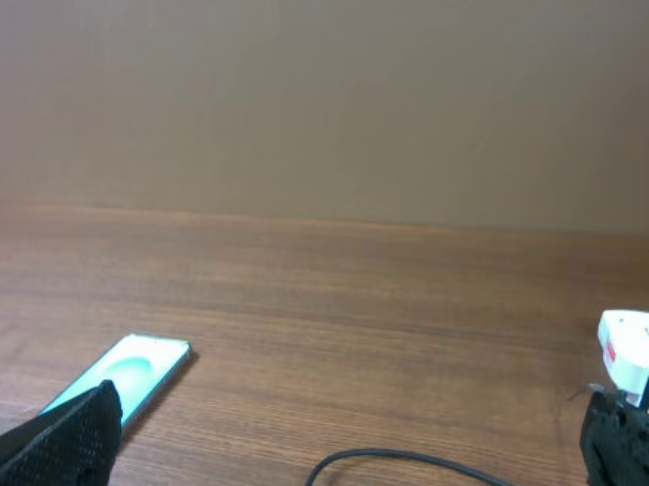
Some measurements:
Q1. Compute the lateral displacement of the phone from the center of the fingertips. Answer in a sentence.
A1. That's 0.171 metres to the left.

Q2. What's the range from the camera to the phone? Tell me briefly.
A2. Estimated at 0.389 metres.

